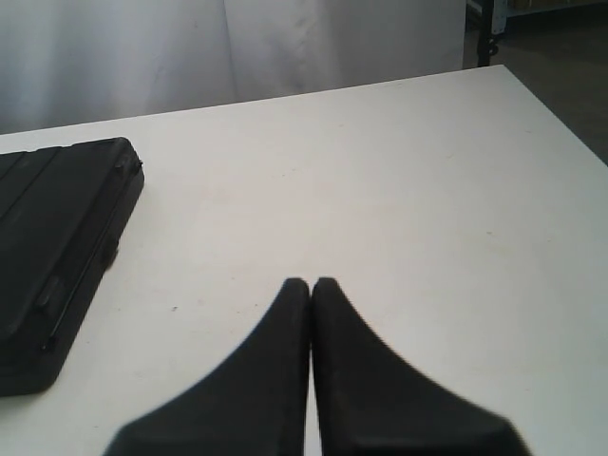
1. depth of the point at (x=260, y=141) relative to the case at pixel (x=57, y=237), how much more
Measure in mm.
211 mm, approximately.
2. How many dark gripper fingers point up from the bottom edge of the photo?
Two
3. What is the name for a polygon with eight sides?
An octagon
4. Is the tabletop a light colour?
Yes, it is
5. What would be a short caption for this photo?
Dark case on a pale tabletop
